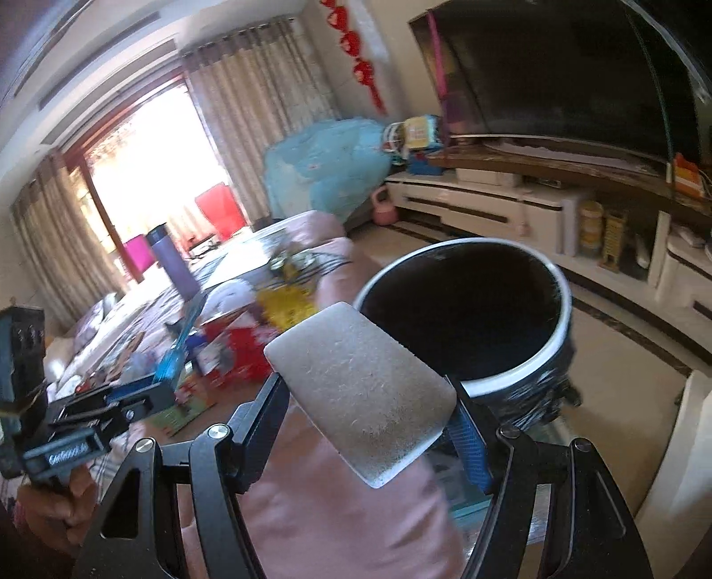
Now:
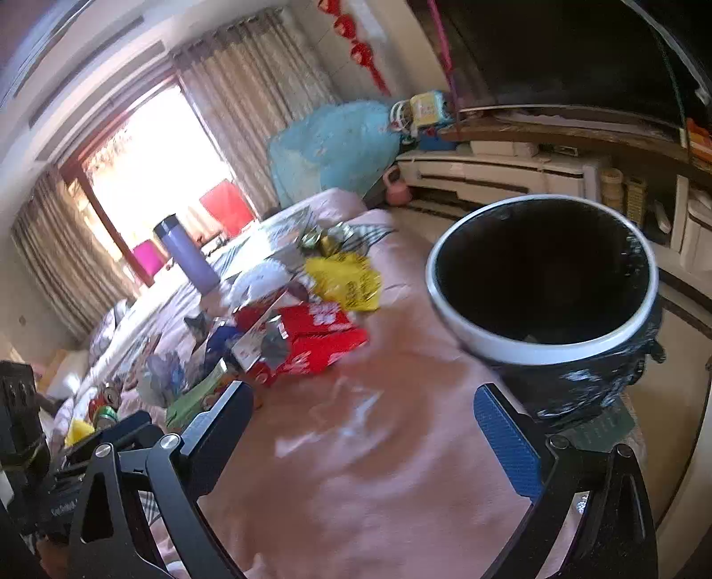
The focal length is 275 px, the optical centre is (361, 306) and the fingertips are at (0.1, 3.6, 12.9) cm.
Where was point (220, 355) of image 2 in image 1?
[188, 359]
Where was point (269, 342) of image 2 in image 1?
[223, 353]
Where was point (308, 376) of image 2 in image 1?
[251, 383]
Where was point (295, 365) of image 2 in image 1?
[240, 374]
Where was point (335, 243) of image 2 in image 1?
[294, 270]
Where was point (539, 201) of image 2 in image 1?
[478, 244]
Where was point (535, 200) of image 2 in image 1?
[474, 242]
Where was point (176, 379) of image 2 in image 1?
[152, 375]
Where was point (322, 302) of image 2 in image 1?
[266, 325]
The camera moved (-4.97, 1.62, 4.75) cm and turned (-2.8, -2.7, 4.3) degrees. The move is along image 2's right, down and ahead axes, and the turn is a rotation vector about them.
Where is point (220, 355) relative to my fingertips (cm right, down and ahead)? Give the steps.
Same point in image 1: (188, 359)
Lens distortion: too large to triangulate
Estimated depth ≈ 23.7 cm
Right of the camera ≈ -13.7 cm
Down from the camera ≈ 4.7 cm
From the fingertips = (right, down, depth) - fingertips = (-13.7, 4.7, 23.7) - (0.1, 3.6, 12.9) = (-13.8, 1.1, 10.8) cm
If I closed now, would that point be between the fingertips? no
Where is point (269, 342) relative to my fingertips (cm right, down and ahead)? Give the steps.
Same point in image 1: (223, 353)
Lens distortion: too large to triangulate
Estimated depth ≈ 19.8 cm
Right of the camera ≈ -7.0 cm
Down from the camera ≈ 2.7 cm
From the fingertips = (right, down, depth) - fingertips = (-7.0, 2.7, 19.8) - (0.1, 3.6, 12.9) = (-7.1, -0.9, 6.9) cm
If I closed now, would that point be between the fingertips? no
